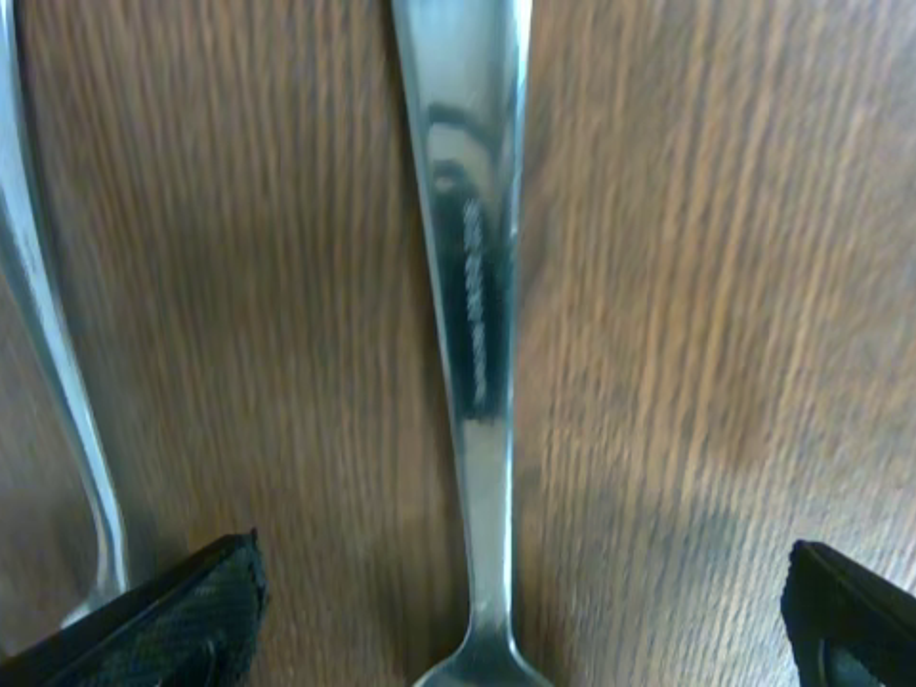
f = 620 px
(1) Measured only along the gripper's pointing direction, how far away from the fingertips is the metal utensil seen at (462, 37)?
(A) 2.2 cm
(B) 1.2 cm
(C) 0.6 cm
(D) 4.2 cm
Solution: A
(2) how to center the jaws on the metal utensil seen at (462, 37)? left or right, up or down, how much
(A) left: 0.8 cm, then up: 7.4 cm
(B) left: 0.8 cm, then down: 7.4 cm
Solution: A
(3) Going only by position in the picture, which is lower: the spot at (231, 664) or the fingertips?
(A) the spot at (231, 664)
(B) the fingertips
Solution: A
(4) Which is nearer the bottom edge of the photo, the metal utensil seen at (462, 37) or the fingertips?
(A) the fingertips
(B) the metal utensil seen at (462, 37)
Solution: A
